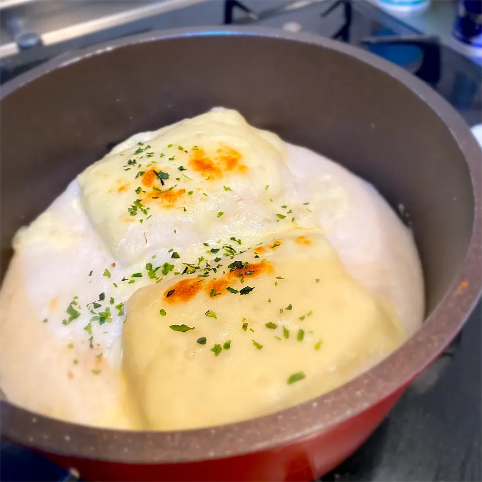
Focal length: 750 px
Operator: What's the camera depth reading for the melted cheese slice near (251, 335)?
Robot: The distance from the camera to the melted cheese slice near (251, 335) is 9.9 inches.
